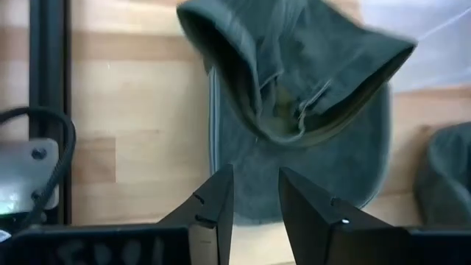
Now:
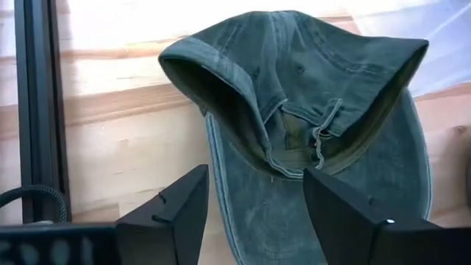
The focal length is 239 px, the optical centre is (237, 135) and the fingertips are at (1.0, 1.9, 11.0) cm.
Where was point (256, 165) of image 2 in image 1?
[245, 125]
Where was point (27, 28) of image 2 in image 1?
out of view
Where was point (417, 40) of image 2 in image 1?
[405, 42]
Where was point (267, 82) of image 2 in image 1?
[269, 52]
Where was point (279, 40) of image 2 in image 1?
[287, 14]
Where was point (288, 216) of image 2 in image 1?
[264, 175]
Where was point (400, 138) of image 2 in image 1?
[372, 124]
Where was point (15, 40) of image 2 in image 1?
out of view
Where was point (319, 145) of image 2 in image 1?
[302, 118]
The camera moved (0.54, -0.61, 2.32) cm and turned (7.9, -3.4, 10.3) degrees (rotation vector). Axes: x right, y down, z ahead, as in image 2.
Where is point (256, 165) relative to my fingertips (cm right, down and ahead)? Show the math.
In image 1: (245, 125)
Lens distortion: small
Corrected for the turn = (245, 125) rotated by (-7.9, 3.4, -10.3) degrees = (260, 155)
Disparity in y = 155 − 165 = -10 px
Pixels from centre = 155 − 135 = 20 px
Depth = (focal length × move down − pixels from centre × move ahead) / disparity = (239 × (-0.61) − 20 × 2.32) / (-10) = (-145.79 − 46.4) / (-10) = -192.19 / (-10) = 19.2 cm
Right of the camera = (x − centre x) × depth / focal length = (256 − 237) × 19.2 / 239 = 1.5 cm
Down from the camera = (y − centre y) × depth / focal length = (165 − 135) × 19.2 / 239 = 2.4 cm
From the fingertips = (right, down, depth) − fingertips = (1.5, 2.4, 19.2) − (1.0, 1.9, 11.0) = (0.5, 0.5, 8.2) cm
Between the fingers? no
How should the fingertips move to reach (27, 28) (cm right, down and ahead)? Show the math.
In image 1: out of view, so can't triangulate
Estimated depth ≈ 20.5 cm
Right of the camera ≈ -18.2 cm
Down from the camera ≈ -9.3 cm
From the fingertips = (right, down, depth) − fingertips = (-18.2, -9.3, 20.5) − (1.0, 1.9, 11.0) = (-19.2, -11.2, 9.5) cm
Between the fingers? no
